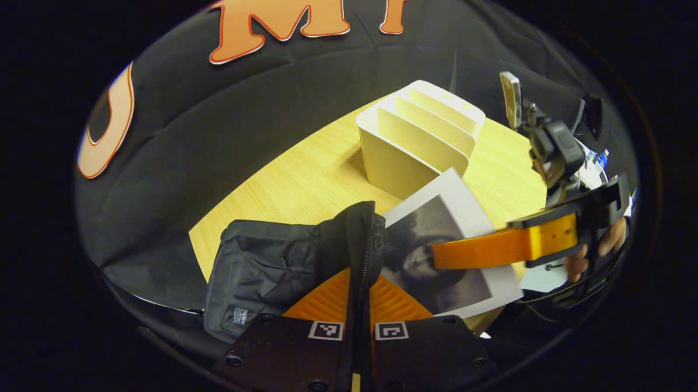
Between the black schoolbag near 261,270 and the spot at pixel 486,186, the object deeper in the scene is the spot at pixel 486,186.
The straight-line distance between the wooden table near 308,182 and the white slotted bookshelf near 419,141 is 30.9 centimetres.
In this image, the depth of the white slotted bookshelf near 419,141 is roughly 35.9 centimetres.
The spot at pixel 241,226 is at a depth of 33.7 centimetres.
The distance between the lens and the wooden table near 308,182 is 50.2 centimetres.
The camera's distance to the spot at pixel 448,69 comes out to 62.7 centimetres.
